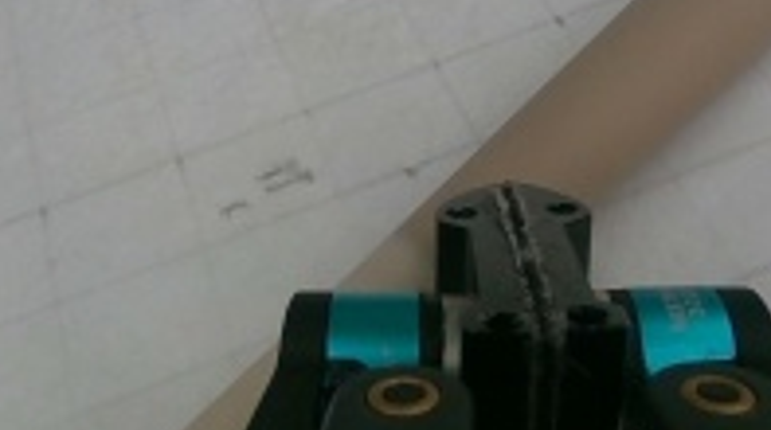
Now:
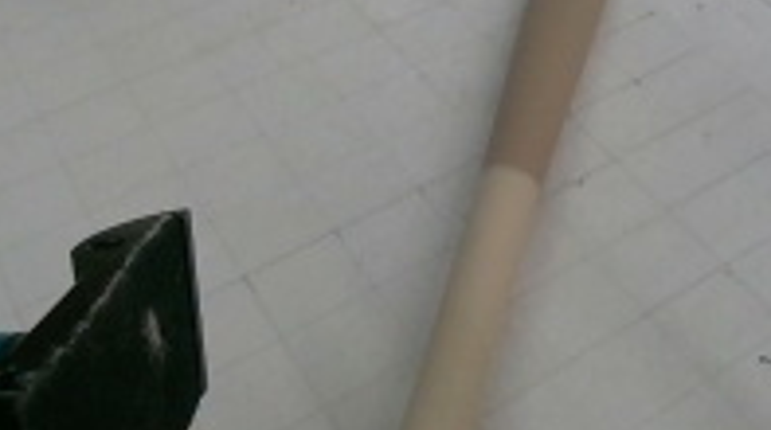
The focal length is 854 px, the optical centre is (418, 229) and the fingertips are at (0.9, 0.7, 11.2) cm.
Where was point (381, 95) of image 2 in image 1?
[190, 15]
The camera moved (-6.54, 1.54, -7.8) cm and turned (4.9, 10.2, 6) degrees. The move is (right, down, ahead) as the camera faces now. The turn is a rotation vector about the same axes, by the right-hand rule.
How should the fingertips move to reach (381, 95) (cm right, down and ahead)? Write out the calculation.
Same point in image 1: (190, 15)
Lens distortion: small
With the camera's turn undone = (190, 15) rotated by (-4.9, -10.2, -6) degrees = (4, 114)
Disparity in x = 4 - 381 = -377 px
Pixels from centre = 4 - 418 = -414 px
Depth = (focal length * move right - pixels from centre * move ahead) / disparity = (854 * (-6.54) - (-414) * (-7.8)) / (-377) = (-5585.16 - 3229.2) / (-377) = -8814.36 / (-377) = 23.4 cm
Right of the camera = (x - centre x) * depth / focal length = (381 - 418) * 23.4 / 854 = -1.0 cm
Down from the camera = (y - centre y) * depth / focal length = (95 - 229) * 23.4 / 854 = -3.7 cm
From the fingertips = (right, down, depth) - fingertips = (-1.0, -3.7, 23.4) - (0.9, 0.7, 11.2) = (-1.9, -4.4, 12.2) cm
Between the fingers? no
